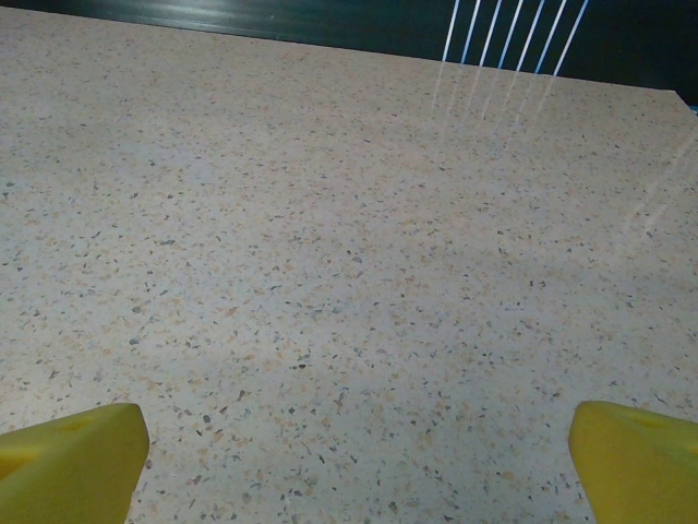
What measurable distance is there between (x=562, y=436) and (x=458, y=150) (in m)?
0.207

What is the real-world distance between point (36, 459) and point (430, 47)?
1.437 feet

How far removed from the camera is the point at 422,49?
1.353 feet

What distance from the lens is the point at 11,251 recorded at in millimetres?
213

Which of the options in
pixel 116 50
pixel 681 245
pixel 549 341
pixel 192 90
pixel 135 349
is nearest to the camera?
pixel 135 349

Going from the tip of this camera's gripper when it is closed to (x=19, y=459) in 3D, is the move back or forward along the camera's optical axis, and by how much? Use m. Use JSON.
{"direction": "back", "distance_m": 0.021}

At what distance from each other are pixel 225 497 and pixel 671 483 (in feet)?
0.436

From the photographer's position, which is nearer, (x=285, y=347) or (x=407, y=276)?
(x=285, y=347)

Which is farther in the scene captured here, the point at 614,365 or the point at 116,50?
the point at 116,50

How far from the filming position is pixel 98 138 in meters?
0.284

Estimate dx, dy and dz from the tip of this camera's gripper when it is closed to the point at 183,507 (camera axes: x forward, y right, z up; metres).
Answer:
(0.051, -0.058, -0.048)

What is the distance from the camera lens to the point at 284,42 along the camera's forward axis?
413mm

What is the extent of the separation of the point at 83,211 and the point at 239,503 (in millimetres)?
182

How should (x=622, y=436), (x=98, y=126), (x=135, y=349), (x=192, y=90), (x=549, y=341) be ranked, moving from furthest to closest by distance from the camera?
(x=192, y=90) → (x=98, y=126) → (x=549, y=341) → (x=135, y=349) → (x=622, y=436)

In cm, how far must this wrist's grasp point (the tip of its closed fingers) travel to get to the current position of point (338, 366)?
9.3

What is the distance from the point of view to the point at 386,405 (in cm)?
17.5

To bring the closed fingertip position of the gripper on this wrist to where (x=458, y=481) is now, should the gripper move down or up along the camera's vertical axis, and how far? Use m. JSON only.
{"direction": "down", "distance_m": 0.045}

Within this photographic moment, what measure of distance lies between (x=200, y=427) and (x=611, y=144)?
1.157 ft

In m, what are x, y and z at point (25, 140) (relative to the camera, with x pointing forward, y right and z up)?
(0.275, -0.212, 0.082)

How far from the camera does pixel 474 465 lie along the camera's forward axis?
0.162m

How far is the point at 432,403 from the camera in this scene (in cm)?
17.7

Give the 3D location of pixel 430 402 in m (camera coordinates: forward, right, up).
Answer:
(0.178, 0.033, -0.057)

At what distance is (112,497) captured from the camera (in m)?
0.084

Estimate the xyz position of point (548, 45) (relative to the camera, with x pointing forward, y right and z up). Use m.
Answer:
(0.397, 0.186, 0.208)

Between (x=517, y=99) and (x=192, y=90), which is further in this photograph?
(x=517, y=99)

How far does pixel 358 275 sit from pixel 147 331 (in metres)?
0.102

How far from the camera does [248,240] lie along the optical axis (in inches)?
9.12
